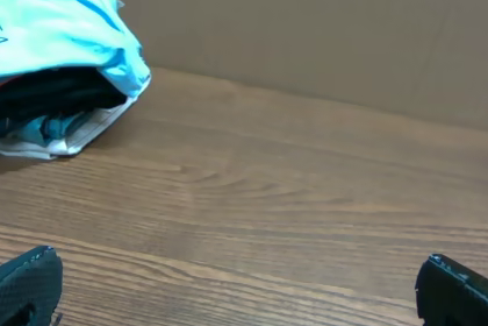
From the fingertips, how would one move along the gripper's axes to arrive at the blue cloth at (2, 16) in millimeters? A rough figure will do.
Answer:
206 to the left, 22 up and 262 forward
